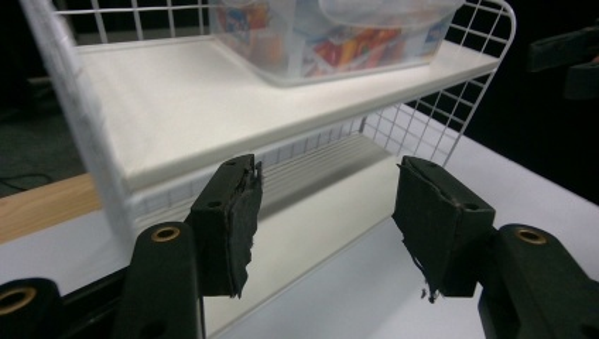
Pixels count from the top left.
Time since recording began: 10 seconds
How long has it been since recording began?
It has been 10 seconds since recording began.
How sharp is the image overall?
Somewhat blurry
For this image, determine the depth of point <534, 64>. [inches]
10.5 inches from the camera.
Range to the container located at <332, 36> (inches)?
About 7.8 inches.
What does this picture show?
Two black gripper fingers reach toward a white wire-sided shelf with a clear plastic tub of colourful items on top.
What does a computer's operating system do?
It manages the computer's hardware and lets other programs run on it.
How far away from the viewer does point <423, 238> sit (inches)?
I'd say 3.5 inches.
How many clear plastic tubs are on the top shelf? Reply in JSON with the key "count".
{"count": 1}
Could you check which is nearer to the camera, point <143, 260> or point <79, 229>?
Point <143, 260> is in front.
